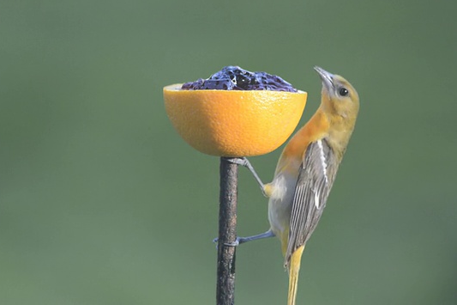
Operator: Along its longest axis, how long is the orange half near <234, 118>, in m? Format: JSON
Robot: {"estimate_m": 0.069}
